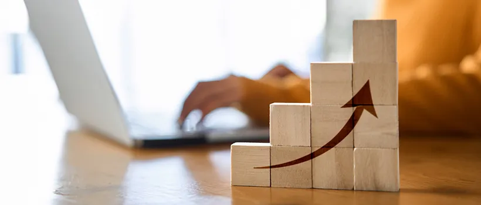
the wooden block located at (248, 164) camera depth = 51 cm
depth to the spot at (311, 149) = 49 cm
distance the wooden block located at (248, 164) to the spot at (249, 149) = 1 cm
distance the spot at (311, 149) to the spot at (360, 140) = 3 cm
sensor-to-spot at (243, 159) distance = 51 cm
